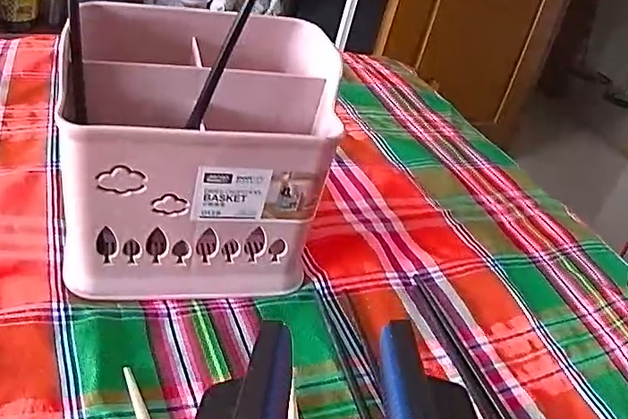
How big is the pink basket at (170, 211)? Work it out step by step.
Actual size ≈ 17.0 cm
Edges: (199, 10), (199, 296)
Size in pixels = 296 − 10 = 286 px
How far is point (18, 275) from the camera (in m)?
0.28
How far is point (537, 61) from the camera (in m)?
1.93
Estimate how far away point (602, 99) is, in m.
3.54
